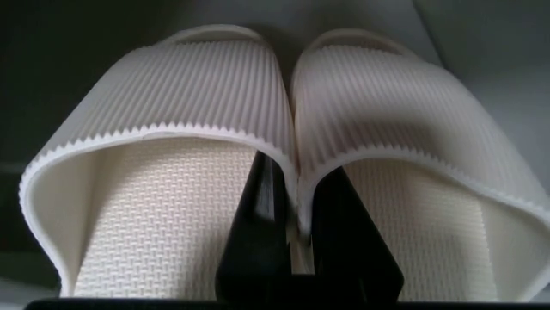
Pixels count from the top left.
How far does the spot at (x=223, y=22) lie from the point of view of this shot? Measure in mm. about 258 mm
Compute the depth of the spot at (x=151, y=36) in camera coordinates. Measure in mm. about 263 mm
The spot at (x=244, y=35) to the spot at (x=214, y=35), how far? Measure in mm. about 26 mm
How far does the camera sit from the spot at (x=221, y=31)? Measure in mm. about 247 mm
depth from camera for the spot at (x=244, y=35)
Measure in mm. about 247 mm
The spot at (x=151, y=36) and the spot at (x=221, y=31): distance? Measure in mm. about 70 mm
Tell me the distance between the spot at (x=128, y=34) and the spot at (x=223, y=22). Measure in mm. about 90 mm
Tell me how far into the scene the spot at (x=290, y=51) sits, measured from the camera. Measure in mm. about 270 mm
